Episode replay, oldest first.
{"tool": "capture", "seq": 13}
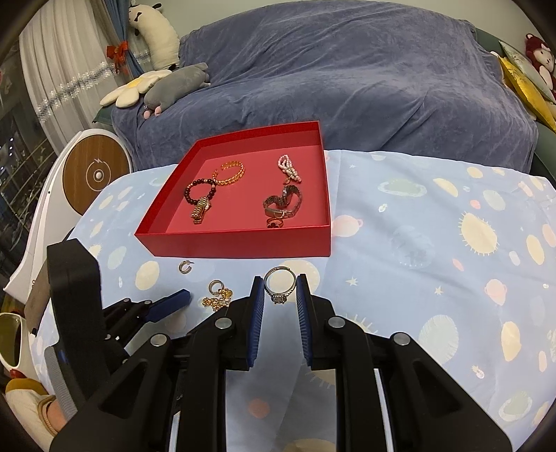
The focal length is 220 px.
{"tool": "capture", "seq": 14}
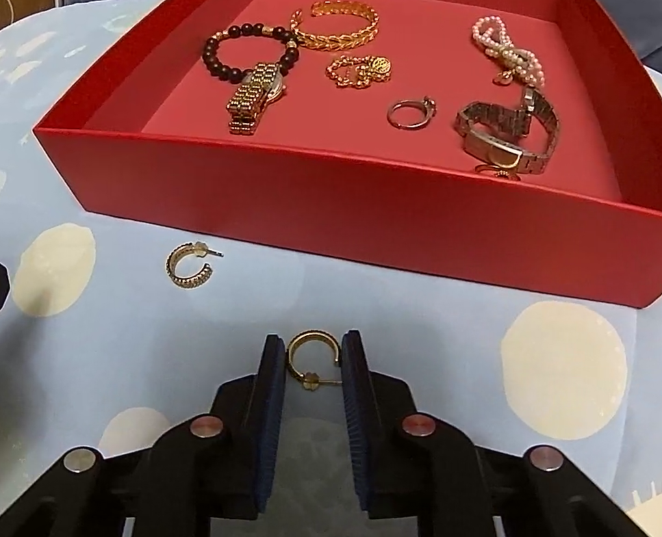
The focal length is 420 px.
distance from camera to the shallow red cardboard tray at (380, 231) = 12.7 centimeters
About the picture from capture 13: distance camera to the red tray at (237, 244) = 22.1 centimeters
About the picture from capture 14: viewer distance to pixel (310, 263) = 14.8 centimeters
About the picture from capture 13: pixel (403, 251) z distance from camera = 20.2 centimeters
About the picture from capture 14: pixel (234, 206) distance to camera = 13.5 centimeters
